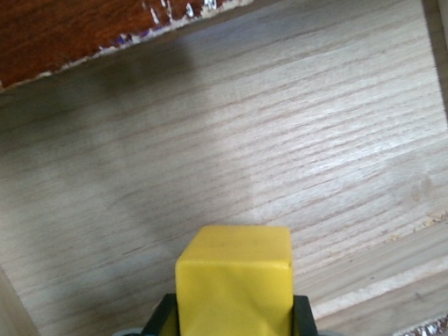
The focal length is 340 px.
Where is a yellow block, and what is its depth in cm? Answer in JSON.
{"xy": [234, 293], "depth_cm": 13.7}
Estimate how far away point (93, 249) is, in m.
0.205
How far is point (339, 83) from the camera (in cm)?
20.0
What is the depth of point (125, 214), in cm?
20.3
